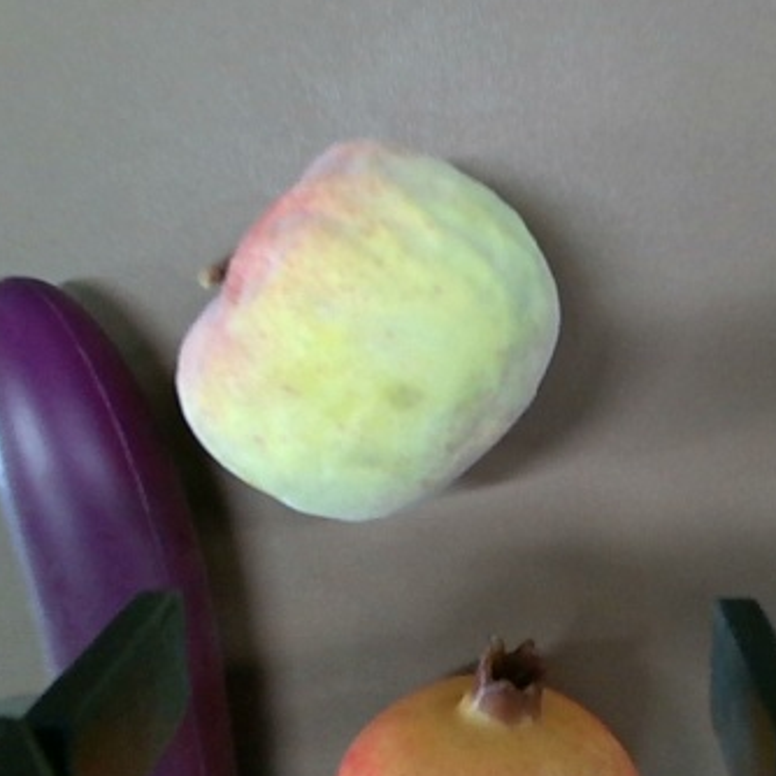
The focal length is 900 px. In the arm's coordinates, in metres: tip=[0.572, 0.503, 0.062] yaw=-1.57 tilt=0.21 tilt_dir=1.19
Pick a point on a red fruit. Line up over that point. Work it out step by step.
Red fruit: pixel (491, 774)
Where the gripper would land: (520, 513)
Offset right in the picture ≈ 0.003 m
Offset up in the picture ≈ -0.038 m
Picture right, in the arm's axes = (cos(yaw), sin(yaw)) = (cos(-1.57), sin(-1.57)) = (0.001, -1.000)
Picture up, in the arm's axes = (-sin(yaw), cos(yaw)) = (1.000, 0.001)
Move = offset right × picture right + offset up × picture up = 0.003 × (0.001, -1.000) + (-0.038) × (1.000, 0.001) = (-0.038, -0.003) m
New position = tip + move = (0.572, 0.503) + (-0.038, -0.003) = (0.534, 0.500) m
Length of the move = √((-0.038)² + (-0.003)²) = 0.038 m
Lined up before moving (within 0.02 m)? 0.038 ≥ 0.02, so no
